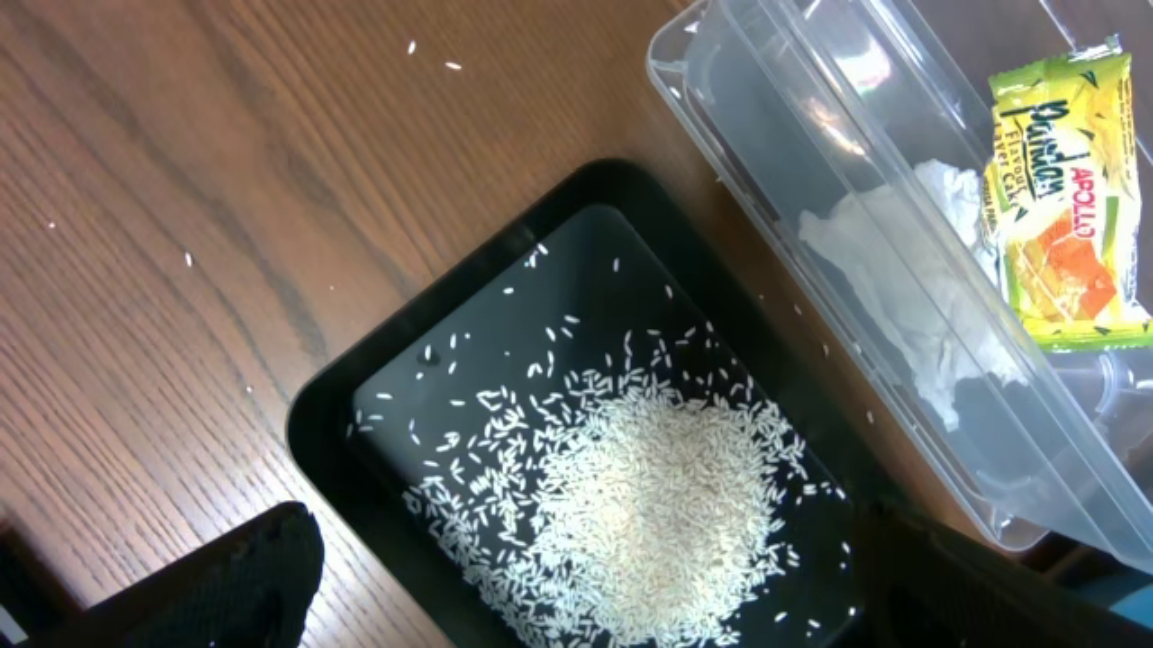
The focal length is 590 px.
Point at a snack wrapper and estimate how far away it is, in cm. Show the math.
Pixel: (1063, 195)
Opposite edges: (1050, 61), (1072, 348)
Span in pixels = √((1072 - 1050)² + (348 - 61)²) = 288 px
True span ≈ 13.0 cm
Depth = focal length × true span / span in pixels = 590 × 13.0 / 288 = 26.6 cm
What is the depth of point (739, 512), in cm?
28.7
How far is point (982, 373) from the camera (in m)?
0.233
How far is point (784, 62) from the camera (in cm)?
21.2
